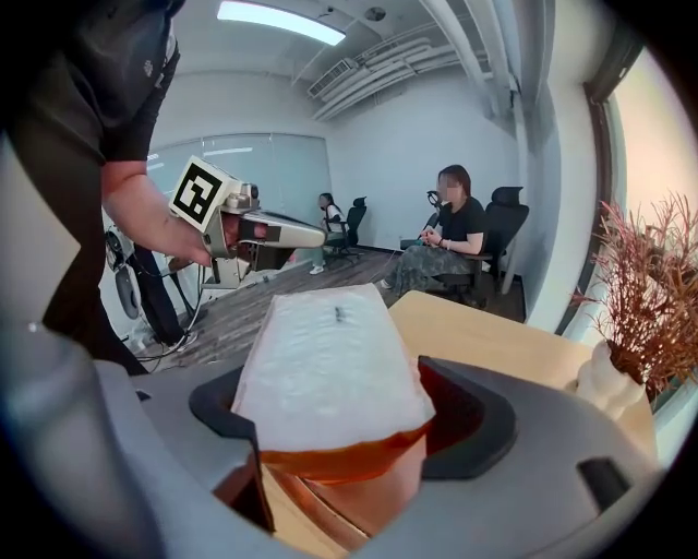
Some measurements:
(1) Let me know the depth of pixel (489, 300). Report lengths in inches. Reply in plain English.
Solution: In camera coordinates, pixel (489, 300) has a depth of 56.3 inches.
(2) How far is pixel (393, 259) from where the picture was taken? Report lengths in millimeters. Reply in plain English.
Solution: The distance between the lens and pixel (393, 259) is 2741 millimeters.
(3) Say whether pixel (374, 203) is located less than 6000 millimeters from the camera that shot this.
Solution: yes
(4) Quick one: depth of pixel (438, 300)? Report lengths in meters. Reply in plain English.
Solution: Pixel (438, 300) appears at a camera distance of 0.370 meters.
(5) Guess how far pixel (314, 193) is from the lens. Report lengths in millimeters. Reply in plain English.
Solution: The distance between the lens and pixel (314, 193) is 2941 millimeters.
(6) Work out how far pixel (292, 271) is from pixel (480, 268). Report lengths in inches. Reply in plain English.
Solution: The real-world distance between pixel (292, 271) and pixel (480, 268) is approximately 104.6 inches.
